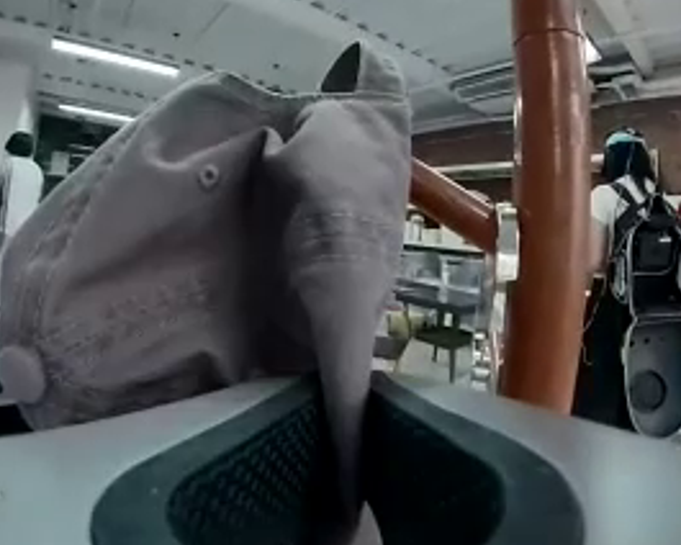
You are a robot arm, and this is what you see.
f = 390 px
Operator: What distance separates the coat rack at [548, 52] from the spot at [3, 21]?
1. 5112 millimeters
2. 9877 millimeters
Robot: 1
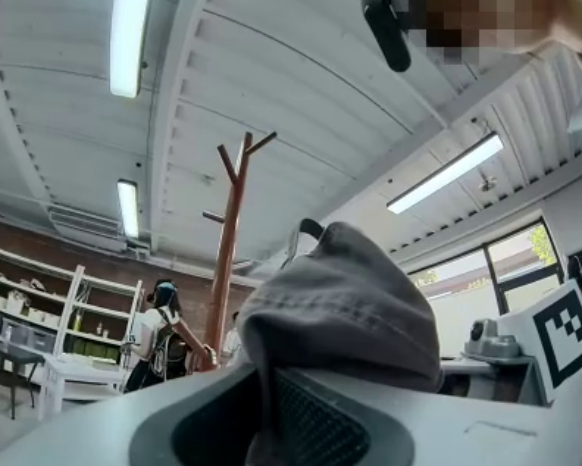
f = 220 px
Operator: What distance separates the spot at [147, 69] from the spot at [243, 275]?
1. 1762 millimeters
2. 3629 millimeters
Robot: 2
